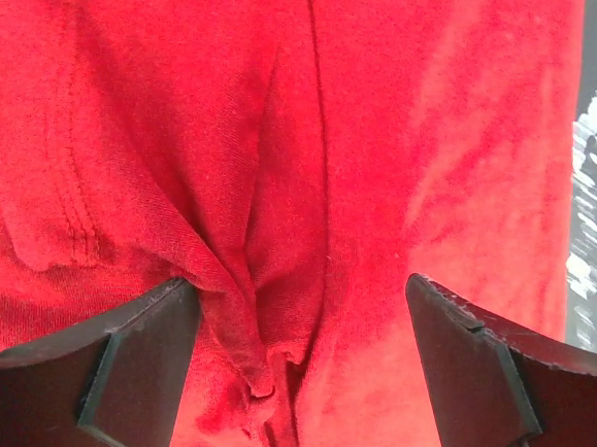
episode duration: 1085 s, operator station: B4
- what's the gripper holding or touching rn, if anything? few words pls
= a fold of red fabric
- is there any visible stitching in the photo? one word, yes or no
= Yes
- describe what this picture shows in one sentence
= A close-up of bunched red fabric with visible stitching, with two dark gripper fingers at the bottom and a grey and white patterned surface at the right edge.
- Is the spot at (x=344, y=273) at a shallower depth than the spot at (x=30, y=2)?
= no
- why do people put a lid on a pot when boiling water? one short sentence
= A lid traps heat so the water boils faster.
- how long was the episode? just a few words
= 1085 s
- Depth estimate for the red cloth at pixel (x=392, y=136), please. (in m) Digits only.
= 0.147
